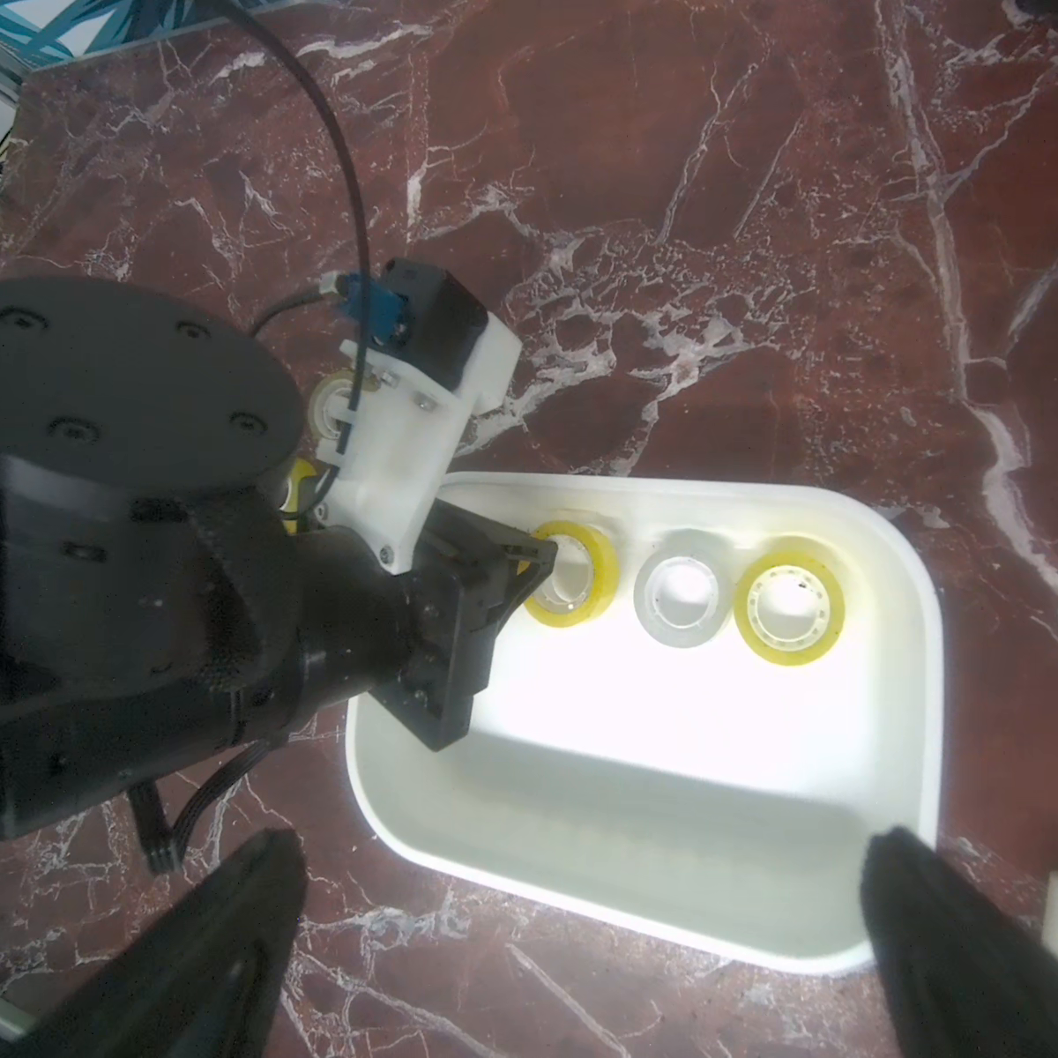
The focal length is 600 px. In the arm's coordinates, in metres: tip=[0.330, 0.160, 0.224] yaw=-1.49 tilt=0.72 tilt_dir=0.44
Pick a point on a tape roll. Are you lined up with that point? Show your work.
Tape roll: pixel (789, 597)
Where the gripper would land if lowered vertically: (708, 721)
Gap right in the image ≈ 0.041 m
Gap up in the image ≈ 0.055 m
Image right, in the arm's axes = (cos(yaw), sin(yaw)) = (cos(-1.49), sin(-1.49)) = (0.081, -0.997)
Image up, in the arm's axes = (-sin(yaw), cos(yaw)) = (0.997, 0.081)
Move = gap right × image right + gap up × image up = 0.041 × (0.081, -0.997) + 0.055 × (0.997, 0.081) = (0.058, -0.036) m
Target = tip + move = (0.330, 0.160) + (0.058, -0.036) = (0.388, 0.124) m
Length of the move = √(0.058² + (-0.036)²) = 0.068 m
Lined up (within 0.02 m)? 0.068 ≥ 0.02, so no
